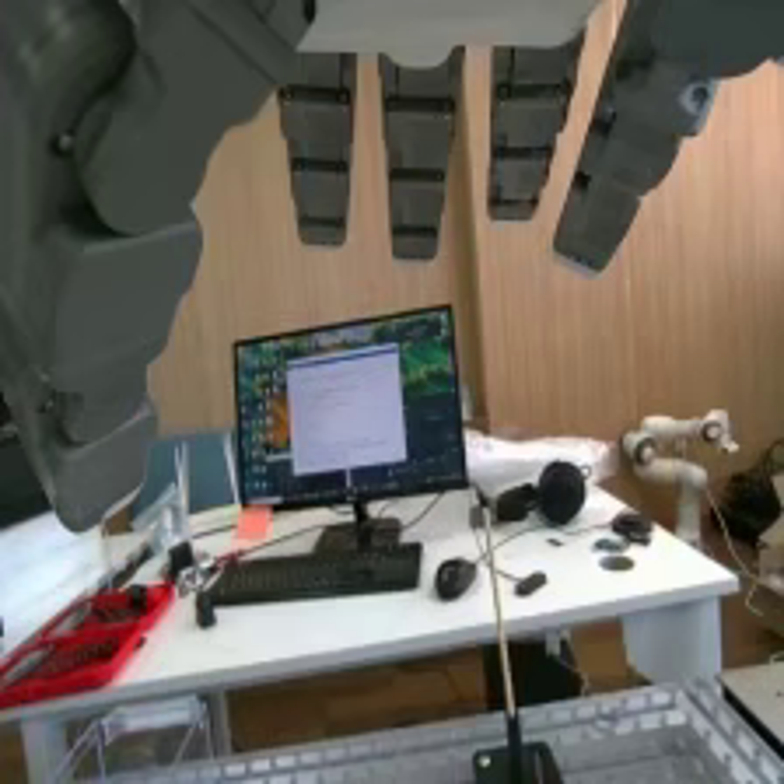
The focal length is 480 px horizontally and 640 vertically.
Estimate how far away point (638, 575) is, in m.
0.809
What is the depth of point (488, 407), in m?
2.510
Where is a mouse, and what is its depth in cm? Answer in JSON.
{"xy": [456, 575], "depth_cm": 83.7}
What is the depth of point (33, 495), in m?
1.100
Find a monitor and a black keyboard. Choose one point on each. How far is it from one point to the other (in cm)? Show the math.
Monitor: pixel (358, 411), depth ≈ 110.7 cm
Black keyboard: pixel (320, 575), depth ≈ 94.7 cm
Gap in the image plane ≈ 24.8 cm
Depth gap = 110.7 − 94.7 = 16.0 cm
Distance = √(gap in the image plane² + depth gap²) = √(24.8² + 16.0²) = 29.5 cm
